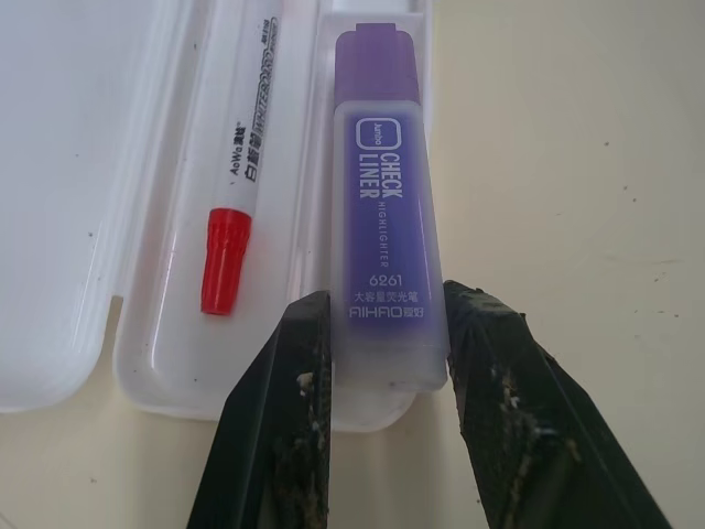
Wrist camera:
[request] Report the depth value at the lilac marker at (387, 243). Reply in plain English.
[reply] The camera is separated from the lilac marker at (387, 243) by 3.9 in.
[request] For the log: distance between the surface at (492, 509) and the lilac marker at (387, 243)? Reply in plain English.
[reply] The vector from the surface at (492, 509) to the lilac marker at (387, 243) has a length of 2.2 in.
[request] What's the depth of the surface at (492, 509) in this frame? Reply in plain English.
[reply] The camera depth at the surface at (492, 509) is 2.9 in.
[request] What's the distance to the surface at (445, 62) from the camera position? Reply in plain English.
[reply] Relative to the camera, the surface at (445, 62) sits at a depth of 6.0 in.
[request] What's the as-the-crow-flies distance from the surface at (445, 62) to the surface at (572, 408)? Reply in plain English.
[reply] The estimated distance from the surface at (572, 408) to the surface at (445, 62) is 5.0 in.
[request] depth check: the surface at (237, 29) vs the surface at (438, 324), which is farther
Reply in plain English.
[reply] Of the surface at (237, 29) and the surface at (438, 324), the one farther from the camera is the surface at (237, 29).
